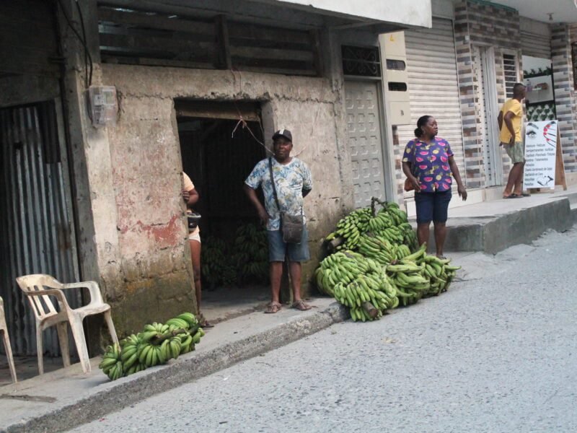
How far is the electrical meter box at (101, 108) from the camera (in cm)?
745.9
